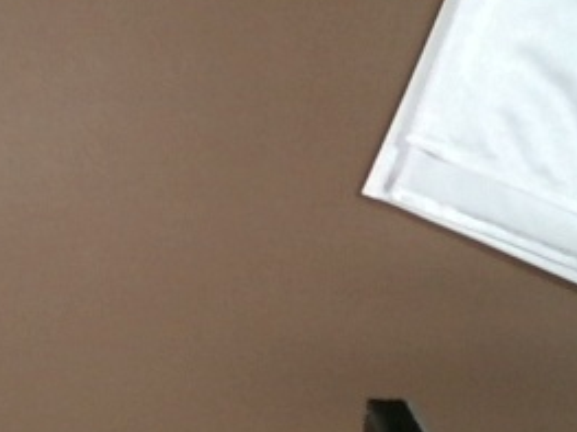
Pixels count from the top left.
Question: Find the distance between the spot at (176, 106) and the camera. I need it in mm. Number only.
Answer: 561

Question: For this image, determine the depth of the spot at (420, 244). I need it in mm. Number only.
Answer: 576

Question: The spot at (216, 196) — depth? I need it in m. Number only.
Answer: 0.56

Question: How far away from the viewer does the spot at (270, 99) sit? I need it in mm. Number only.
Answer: 566

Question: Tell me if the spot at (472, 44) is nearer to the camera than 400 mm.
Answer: No

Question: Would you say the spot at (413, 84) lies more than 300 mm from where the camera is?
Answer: Yes

